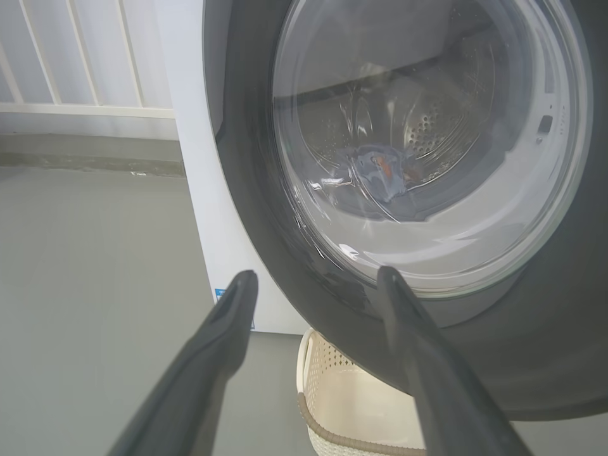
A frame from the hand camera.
<question>Say the depth of the spot at pixel (356, 351). Give it in meters.</question>
<answer>From the look of it, the spot at pixel (356, 351) is 0.356 m from the camera.</answer>
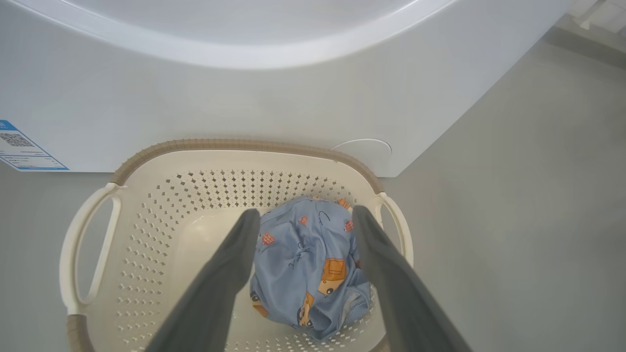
<question>Say the depth of the spot at pixel (71, 28). Give it in meters.</question>
<answer>From the look of it, the spot at pixel (71, 28) is 0.172 m from the camera.</answer>
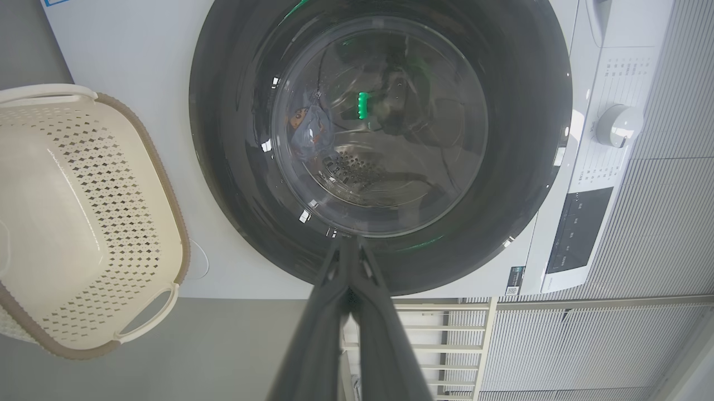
<question>Say the depth of the spot at pixel (81, 160). Give it in meters.</question>
<answer>From the look of it, the spot at pixel (81, 160) is 0.392 m from the camera.</answer>
